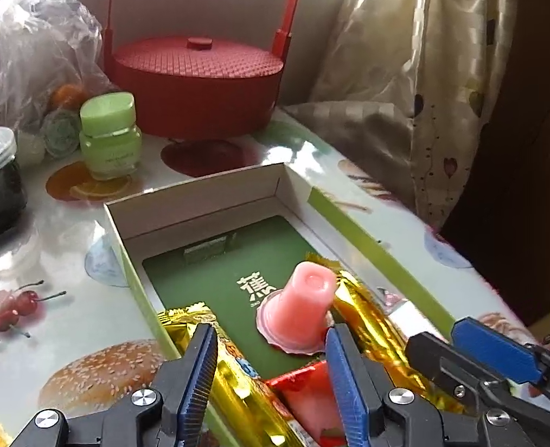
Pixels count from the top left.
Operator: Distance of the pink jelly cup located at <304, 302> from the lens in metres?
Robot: 0.168 metres
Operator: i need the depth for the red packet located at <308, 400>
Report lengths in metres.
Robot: 0.133 metres
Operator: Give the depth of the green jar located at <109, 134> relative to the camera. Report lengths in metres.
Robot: 0.243 metres
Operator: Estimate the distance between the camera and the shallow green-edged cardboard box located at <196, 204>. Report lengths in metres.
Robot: 0.237 metres
